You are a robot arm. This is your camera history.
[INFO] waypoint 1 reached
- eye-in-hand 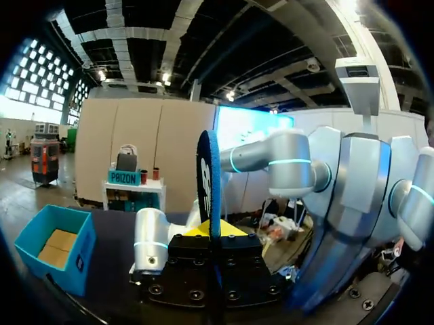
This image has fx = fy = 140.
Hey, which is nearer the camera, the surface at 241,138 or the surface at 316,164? the surface at 316,164
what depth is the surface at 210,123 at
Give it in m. 2.03 m
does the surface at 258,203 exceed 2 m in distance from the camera yes
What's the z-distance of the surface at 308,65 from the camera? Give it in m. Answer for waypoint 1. 3.61 m
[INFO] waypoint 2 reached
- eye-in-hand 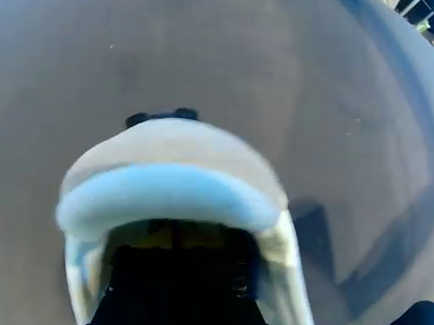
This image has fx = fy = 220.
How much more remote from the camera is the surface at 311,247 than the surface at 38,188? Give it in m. 0.04 m
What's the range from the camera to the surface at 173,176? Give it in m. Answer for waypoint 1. 2.02 m
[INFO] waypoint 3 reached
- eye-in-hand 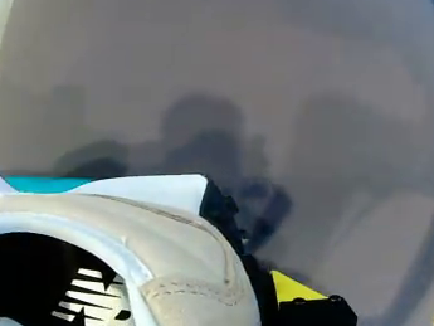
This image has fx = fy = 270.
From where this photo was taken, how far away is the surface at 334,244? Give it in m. 0.39 m
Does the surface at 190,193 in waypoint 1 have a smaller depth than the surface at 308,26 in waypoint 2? no
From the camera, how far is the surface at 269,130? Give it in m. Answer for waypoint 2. 0.16 m
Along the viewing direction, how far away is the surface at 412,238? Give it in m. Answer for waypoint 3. 0.39 m
